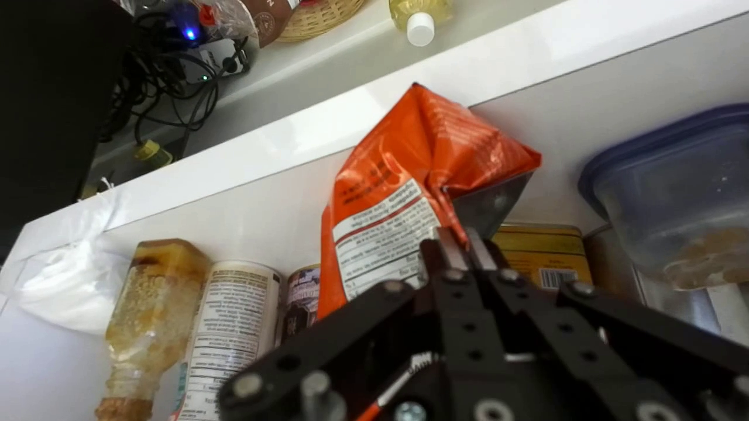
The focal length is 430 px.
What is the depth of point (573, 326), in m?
0.10
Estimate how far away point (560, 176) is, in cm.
21.4
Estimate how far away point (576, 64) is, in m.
0.16
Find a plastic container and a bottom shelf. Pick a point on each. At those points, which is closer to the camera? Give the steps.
Plastic container: pixel (673, 205), depth ≈ 17.6 cm
Bottom shelf: pixel (292, 135), depth ≈ 23.0 cm
Compare the depths: 17.6 < 23.0
Closer: plastic container
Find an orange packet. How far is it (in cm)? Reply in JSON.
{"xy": [366, 175], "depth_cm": 18.2}
